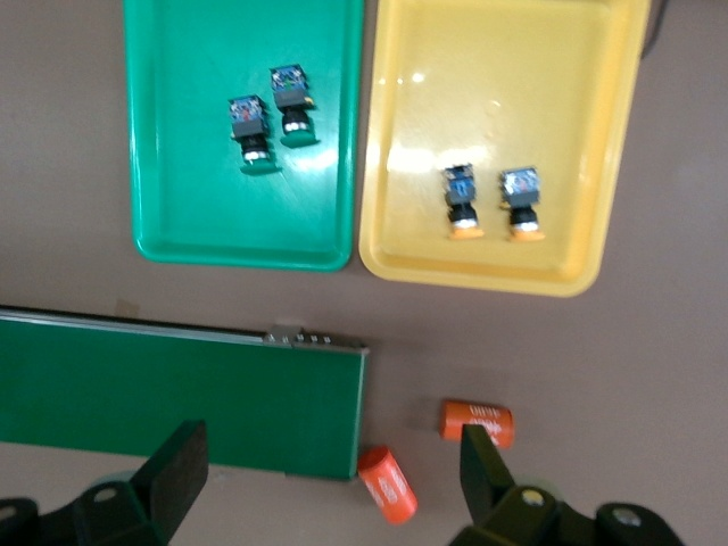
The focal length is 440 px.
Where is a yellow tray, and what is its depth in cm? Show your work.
Position in the image: (496, 85)
Edge pixels: (369, 128), (621, 149)
Size in the image = sqrt((621 - 369)**2 + (149 - 128)**2) = 253 px
True size ~ 26.5 cm
Distance = focal length * true size / size in the image = 440 * 26.5 / 253 = 46.1 cm
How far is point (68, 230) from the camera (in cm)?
53.2
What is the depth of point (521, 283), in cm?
49.3
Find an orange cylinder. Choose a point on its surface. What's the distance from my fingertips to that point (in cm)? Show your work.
Where the fingertips would meet: at (337, 435), depth ~ 16.4 cm
Orange cylinder: at (380, 472), depth ~ 52.4 cm
Forward = object depth - fingertip depth = 52.4 - 16.4 = 36.0 cm
Right of the fingertips ~ 2.7 cm
Down from the fingertips ~ 17.6 cm
Distance = sqrt(forward**2 + right**2 + down**2) = sqrt(36.0**2 + 2.7**2 + 17.6**2) = 40.2 cm
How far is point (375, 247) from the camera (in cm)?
49.9
